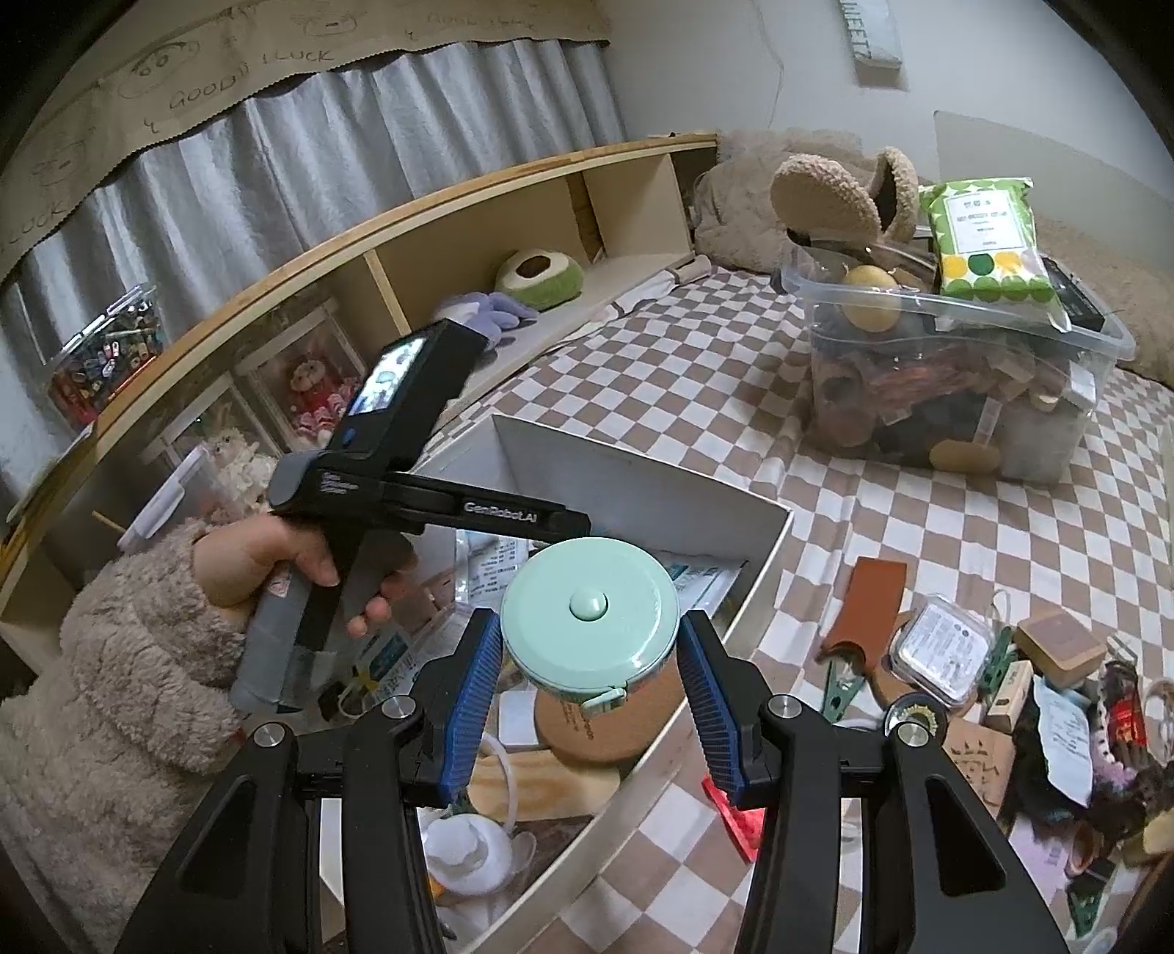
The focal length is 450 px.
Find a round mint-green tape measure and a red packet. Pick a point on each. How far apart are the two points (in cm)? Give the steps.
Round mint-green tape measure: pixel (588, 610), depth ≈ 10.8 cm
Red packet: pixel (743, 826), depth ≈ 18.3 cm
Difference across the image ≈ 16.5 cm
Depth difference = 18.3 − 10.8 = 7.5 cm
Distance = √(difference across the image² + depth difference²) = √(16.5² + 7.5²) = 18.1 cm
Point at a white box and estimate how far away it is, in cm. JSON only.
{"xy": [654, 505], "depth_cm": 28.9}
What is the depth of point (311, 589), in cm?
16.8
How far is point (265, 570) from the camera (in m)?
0.151
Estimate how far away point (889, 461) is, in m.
0.365
